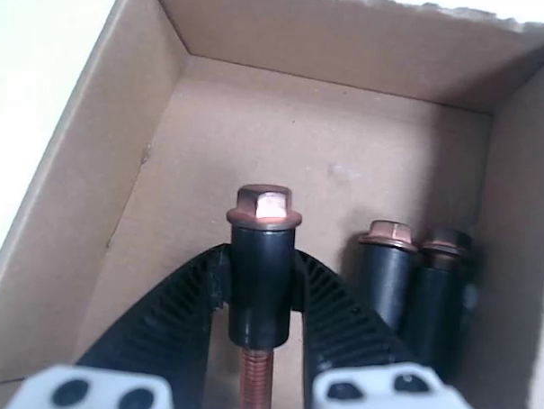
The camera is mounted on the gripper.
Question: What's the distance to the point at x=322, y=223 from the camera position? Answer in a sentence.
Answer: The camera is separated from the point at x=322, y=223 by 17.0 centimetres.

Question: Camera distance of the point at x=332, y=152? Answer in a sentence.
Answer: The z-distance from the camera to the point at x=332, y=152 is 18.0 centimetres.

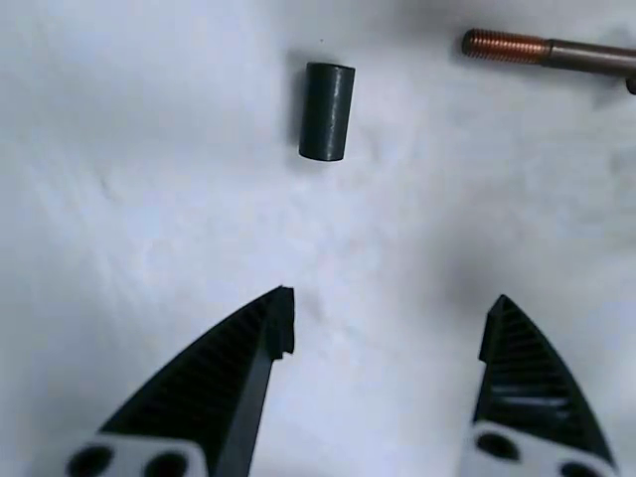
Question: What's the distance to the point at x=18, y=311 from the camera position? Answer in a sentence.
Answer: The camera is separated from the point at x=18, y=311 by 22.6 centimetres.

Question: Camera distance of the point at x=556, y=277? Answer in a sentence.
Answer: The z-distance from the camera to the point at x=556, y=277 is 20.8 centimetres.

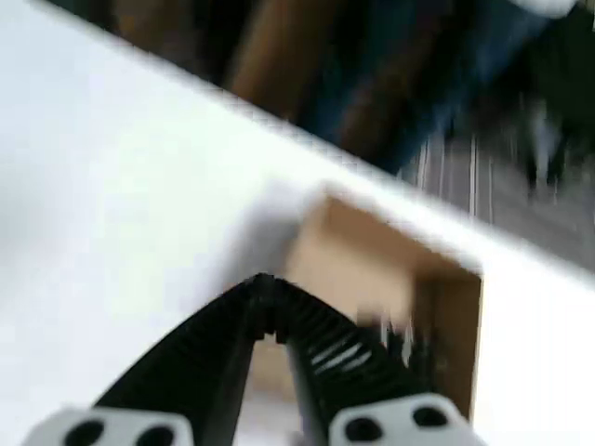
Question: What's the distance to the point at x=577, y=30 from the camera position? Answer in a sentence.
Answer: The camera is separated from the point at x=577, y=30 by 141.0 centimetres.

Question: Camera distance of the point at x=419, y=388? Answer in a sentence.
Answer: The z-distance from the camera to the point at x=419, y=388 is 8.4 centimetres.

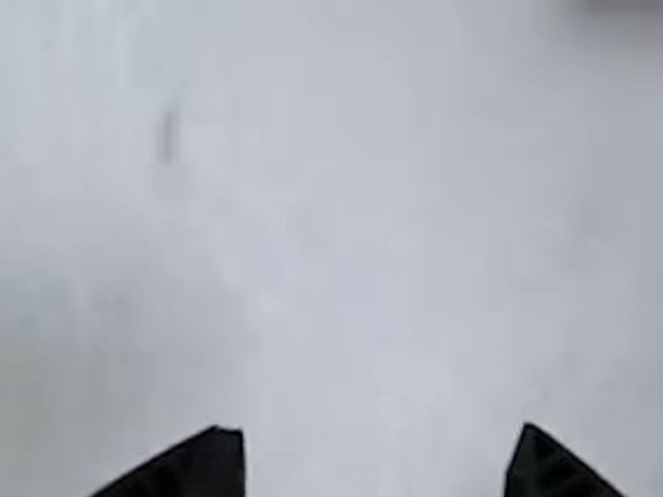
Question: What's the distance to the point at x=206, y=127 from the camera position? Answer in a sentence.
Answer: The camera is separated from the point at x=206, y=127 by 24.0 centimetres.

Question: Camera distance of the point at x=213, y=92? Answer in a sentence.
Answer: The z-distance from the camera to the point at x=213, y=92 is 24.3 centimetres.

